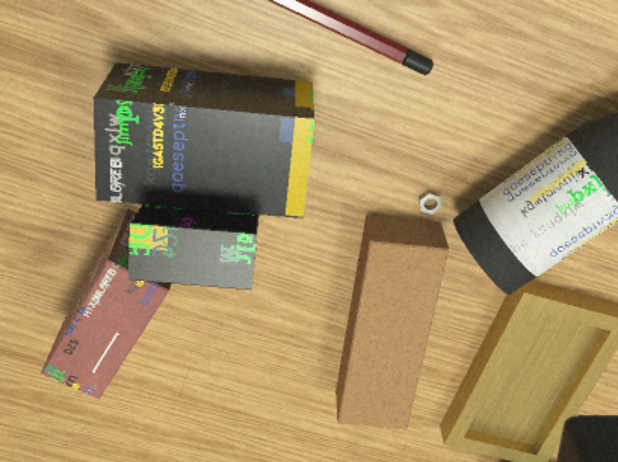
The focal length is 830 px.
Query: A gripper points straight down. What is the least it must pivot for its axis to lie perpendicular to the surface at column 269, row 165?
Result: 0°
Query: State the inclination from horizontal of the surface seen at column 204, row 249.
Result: 12°
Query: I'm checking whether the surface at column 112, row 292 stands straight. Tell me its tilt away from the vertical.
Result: 90°
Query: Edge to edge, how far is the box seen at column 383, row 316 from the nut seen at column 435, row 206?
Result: 6mm
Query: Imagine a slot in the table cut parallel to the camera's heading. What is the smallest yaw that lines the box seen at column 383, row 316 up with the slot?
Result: 8°
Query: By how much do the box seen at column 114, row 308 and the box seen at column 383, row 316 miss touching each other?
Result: 86mm
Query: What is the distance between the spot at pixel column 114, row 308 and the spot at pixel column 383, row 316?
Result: 125mm
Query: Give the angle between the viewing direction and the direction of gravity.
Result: 28°
